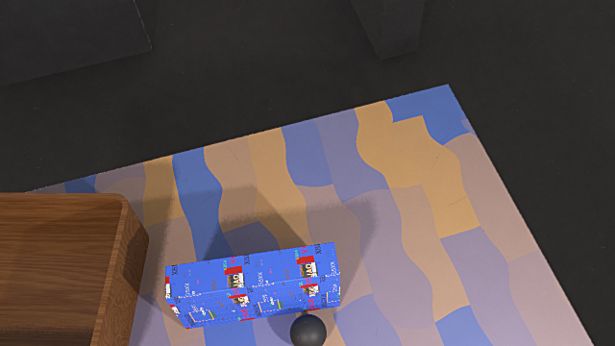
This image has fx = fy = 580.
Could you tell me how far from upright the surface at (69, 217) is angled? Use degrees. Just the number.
0
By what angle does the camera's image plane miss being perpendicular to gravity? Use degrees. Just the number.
33
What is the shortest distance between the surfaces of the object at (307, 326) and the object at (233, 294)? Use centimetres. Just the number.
1.2
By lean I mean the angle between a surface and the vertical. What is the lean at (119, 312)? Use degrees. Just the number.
0
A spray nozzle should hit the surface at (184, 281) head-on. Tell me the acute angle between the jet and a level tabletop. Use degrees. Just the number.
90
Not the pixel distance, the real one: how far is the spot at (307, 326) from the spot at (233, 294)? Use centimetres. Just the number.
9.3
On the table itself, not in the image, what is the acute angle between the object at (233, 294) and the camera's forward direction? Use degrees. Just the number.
86
